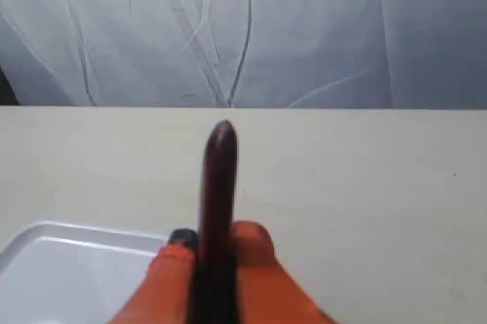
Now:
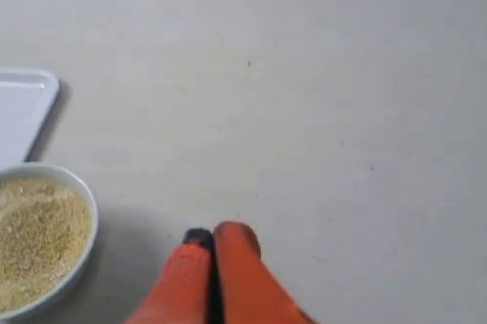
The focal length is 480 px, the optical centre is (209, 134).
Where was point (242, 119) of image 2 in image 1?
out of view
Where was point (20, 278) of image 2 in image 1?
out of view
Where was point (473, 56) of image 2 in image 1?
out of view
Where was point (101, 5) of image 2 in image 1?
[304, 156]
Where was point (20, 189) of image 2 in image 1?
out of view
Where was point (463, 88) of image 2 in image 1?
out of view
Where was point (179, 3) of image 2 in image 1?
[415, 156]
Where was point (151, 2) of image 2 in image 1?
[374, 154]
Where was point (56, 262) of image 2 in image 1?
out of view
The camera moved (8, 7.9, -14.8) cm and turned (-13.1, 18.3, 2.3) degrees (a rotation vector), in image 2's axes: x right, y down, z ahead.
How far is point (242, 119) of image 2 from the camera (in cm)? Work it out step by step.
Match in image 1: out of view, so can't triangulate
Depth by eye ~ 48.5 cm
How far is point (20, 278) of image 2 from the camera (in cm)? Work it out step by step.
Match in image 1: out of view, so can't triangulate
Depth by eye ~ 33.9 cm
